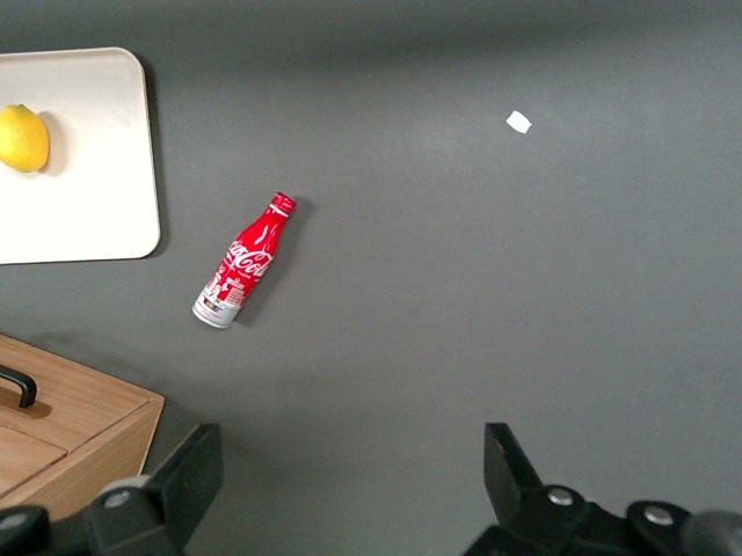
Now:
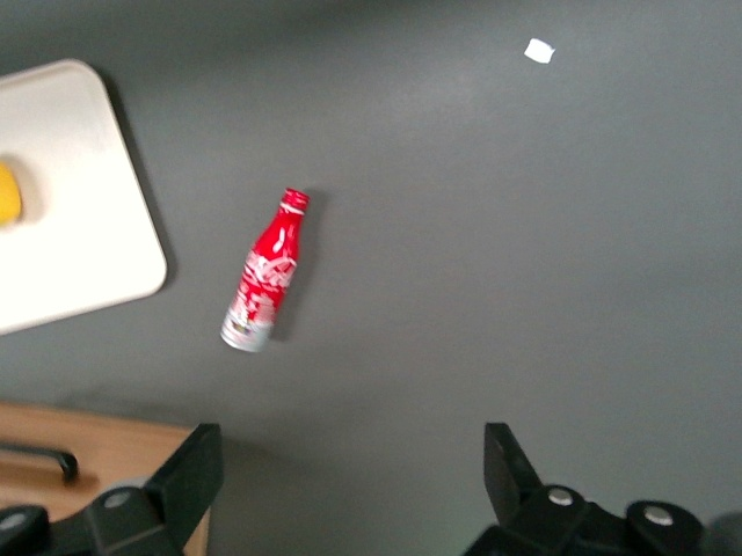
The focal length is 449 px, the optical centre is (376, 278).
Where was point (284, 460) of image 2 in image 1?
[223, 436]
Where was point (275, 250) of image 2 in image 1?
[256, 243]
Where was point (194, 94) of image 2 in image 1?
[218, 96]
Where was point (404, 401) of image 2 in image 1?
[342, 404]
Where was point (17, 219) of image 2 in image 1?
[41, 169]
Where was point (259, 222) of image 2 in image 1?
[248, 216]
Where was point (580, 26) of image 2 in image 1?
[557, 108]
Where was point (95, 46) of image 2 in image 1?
[145, 40]
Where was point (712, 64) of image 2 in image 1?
[663, 164]
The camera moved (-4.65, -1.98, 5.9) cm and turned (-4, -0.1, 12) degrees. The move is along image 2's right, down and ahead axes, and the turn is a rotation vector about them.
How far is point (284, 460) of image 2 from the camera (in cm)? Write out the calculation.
Same point in image 1: (223, 436)
Lens distortion: small
Corrected for the turn = (223, 436) rotated by (4, 0.1, -12) degrees = (260, 429)
Shift in y = 429 - 460 = -31 px
Pixels from centre = 429 - 278 = 151 px
Depth = (focal length * move down - pixels from centre * move ahead) / shift = (449 * (-1.98) - 151 * 5.9) / (-31) = (-889.02 - 890.9) / (-31) = -1779.92 / (-31) = 57.4 cm
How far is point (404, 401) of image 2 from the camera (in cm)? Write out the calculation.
Same point in image 1: (342, 404)
Lens distortion: small
Corrected for the turn = (342, 404) rotated by (4, 0.1, -12) degrees = (367, 375)
Shift in x = 367 - 404 = -37 px
Pixels from centre = 367 - 376 = -9 px
Depth = (focal length * move right - pixels from centre * move ahead) / shift = (449 * (-4.65) - (-9) * 5.9) / (-37) = (-2087.85 - (-53.1)) / (-37) = -2034.75 / (-37) = 55.0 cm
